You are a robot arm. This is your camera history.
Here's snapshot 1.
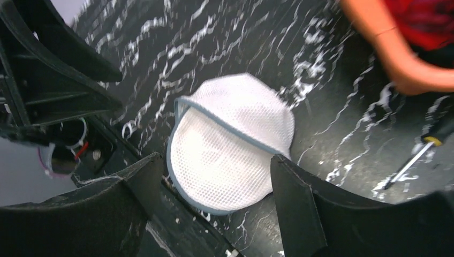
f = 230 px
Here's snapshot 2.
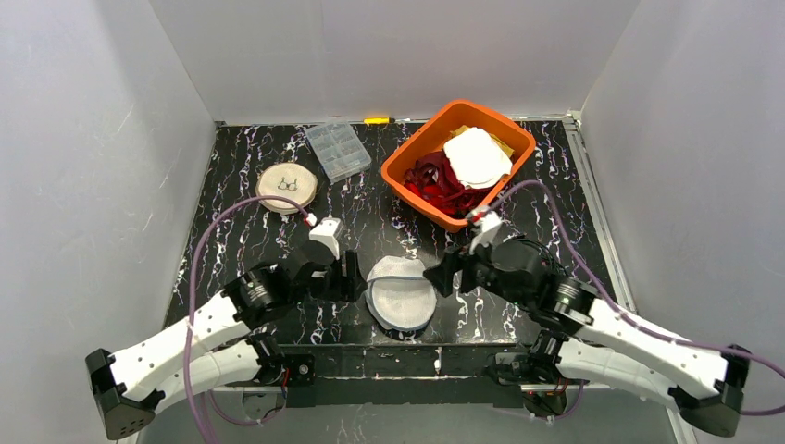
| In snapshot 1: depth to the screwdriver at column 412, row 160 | 0.269 meters |
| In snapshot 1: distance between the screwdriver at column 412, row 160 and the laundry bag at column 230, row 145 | 0.220 meters |
